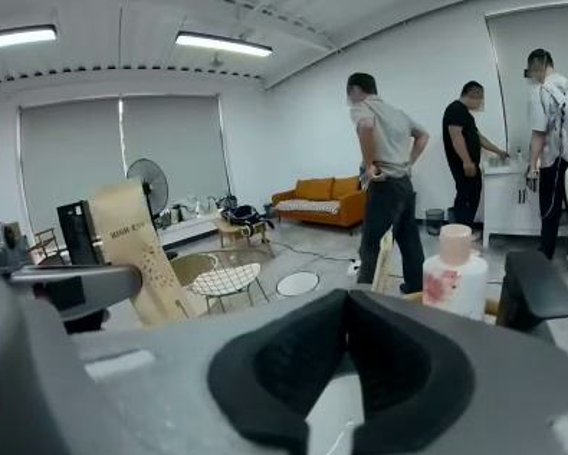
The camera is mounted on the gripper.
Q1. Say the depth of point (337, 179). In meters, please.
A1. 3.30 meters.

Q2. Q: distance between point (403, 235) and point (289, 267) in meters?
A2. 1.41 meters.

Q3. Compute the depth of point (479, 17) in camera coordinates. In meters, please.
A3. 1.02 meters.

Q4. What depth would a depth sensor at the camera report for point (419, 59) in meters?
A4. 1.77 meters.

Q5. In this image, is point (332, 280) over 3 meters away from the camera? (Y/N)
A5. N.

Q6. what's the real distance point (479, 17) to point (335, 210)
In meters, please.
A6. 3.03 meters.

